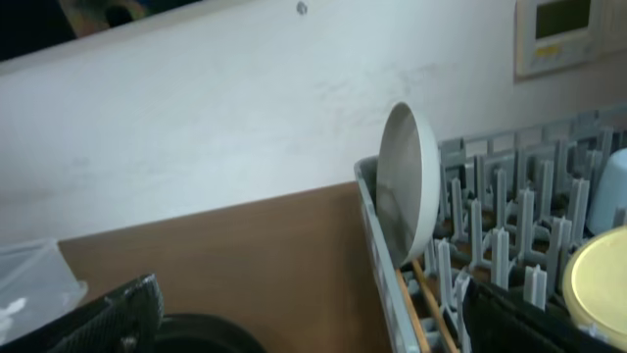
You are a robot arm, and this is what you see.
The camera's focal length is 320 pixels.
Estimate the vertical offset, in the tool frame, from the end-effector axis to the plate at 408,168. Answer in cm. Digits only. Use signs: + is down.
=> 8.1
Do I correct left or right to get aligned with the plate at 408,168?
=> right
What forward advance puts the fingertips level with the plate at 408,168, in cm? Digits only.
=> 28.5
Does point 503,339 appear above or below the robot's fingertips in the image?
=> below
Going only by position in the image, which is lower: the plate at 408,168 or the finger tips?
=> the finger tips
